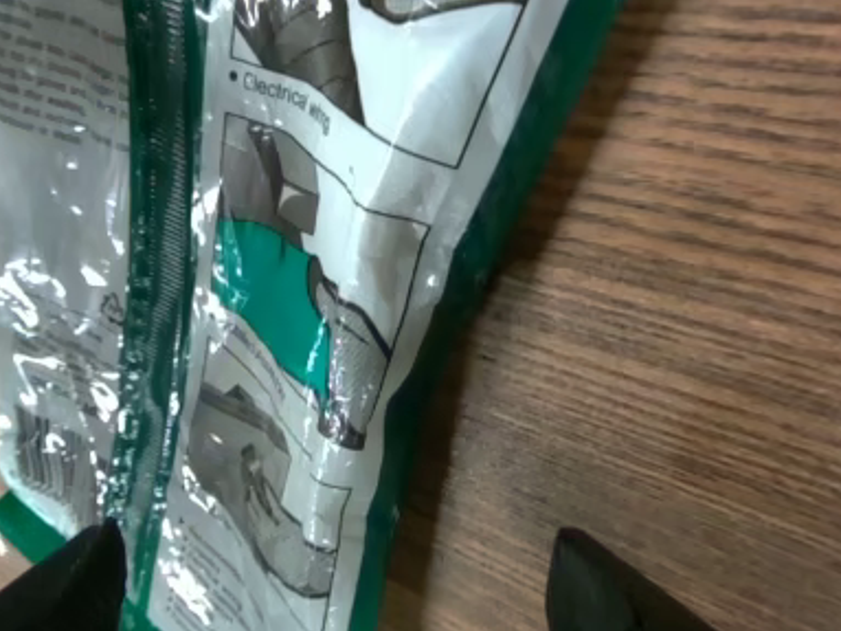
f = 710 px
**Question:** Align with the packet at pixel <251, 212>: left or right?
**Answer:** Pretty sure it's left.

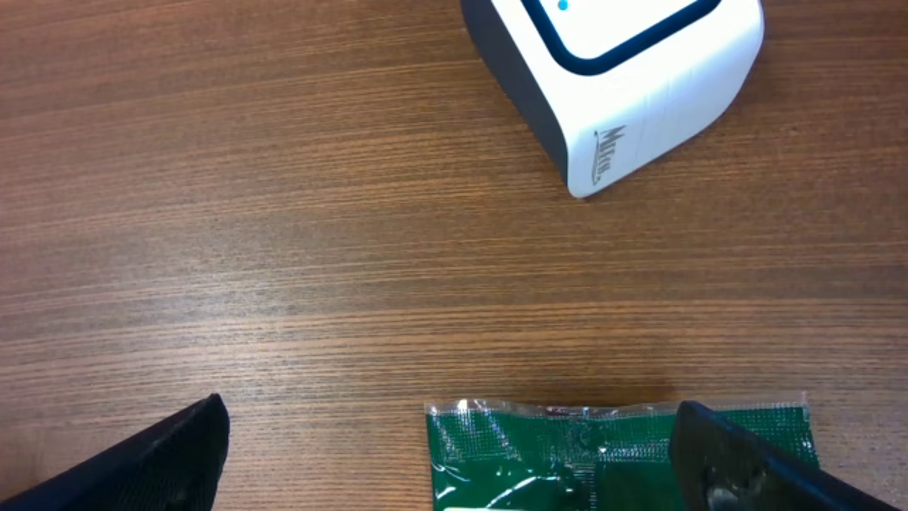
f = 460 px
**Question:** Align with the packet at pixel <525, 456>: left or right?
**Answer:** Pretty sure it's right.

